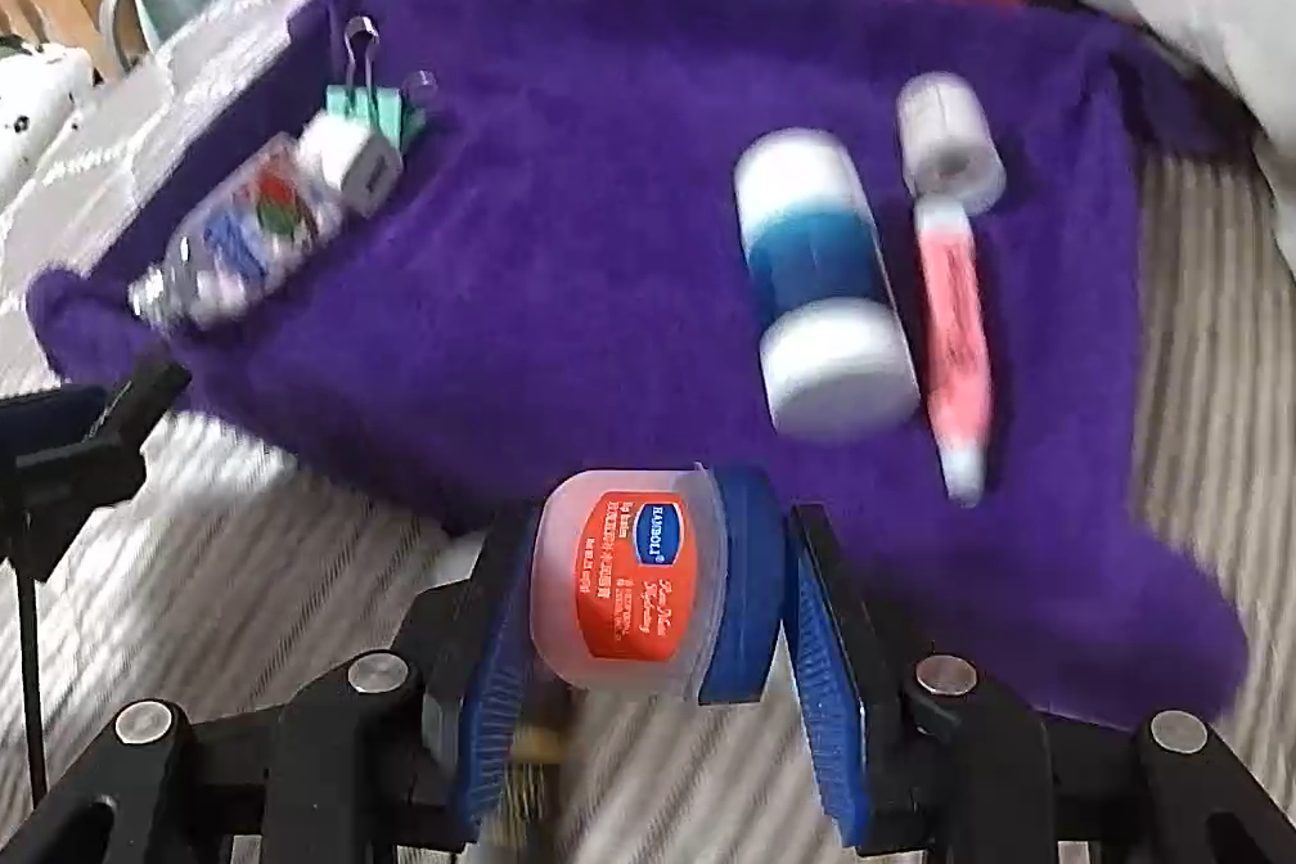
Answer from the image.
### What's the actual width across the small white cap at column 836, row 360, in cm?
~3.4 centimetres.

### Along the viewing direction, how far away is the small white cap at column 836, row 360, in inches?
~6.8 inches.

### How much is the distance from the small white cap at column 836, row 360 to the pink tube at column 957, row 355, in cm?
~3.9 centimetres.

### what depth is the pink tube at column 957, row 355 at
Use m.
~0.190 metres.

